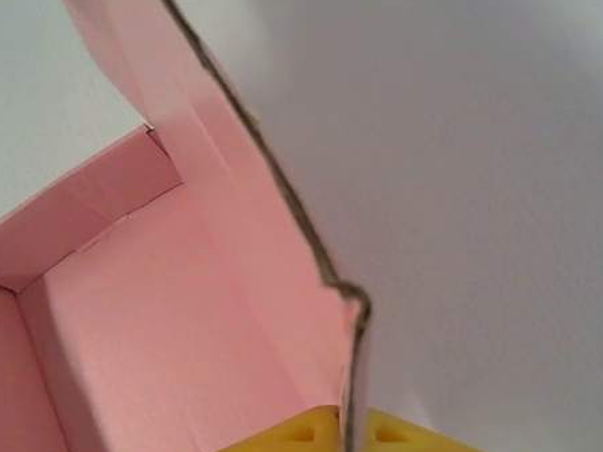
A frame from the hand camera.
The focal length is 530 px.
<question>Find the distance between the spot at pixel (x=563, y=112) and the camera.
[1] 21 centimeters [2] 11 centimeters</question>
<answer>[1]</answer>
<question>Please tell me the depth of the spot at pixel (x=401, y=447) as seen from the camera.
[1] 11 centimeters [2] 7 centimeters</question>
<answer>[2]</answer>
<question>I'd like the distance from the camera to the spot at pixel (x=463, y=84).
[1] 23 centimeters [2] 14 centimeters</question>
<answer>[1]</answer>
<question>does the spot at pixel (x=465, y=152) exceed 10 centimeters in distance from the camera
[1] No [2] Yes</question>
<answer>[2]</answer>
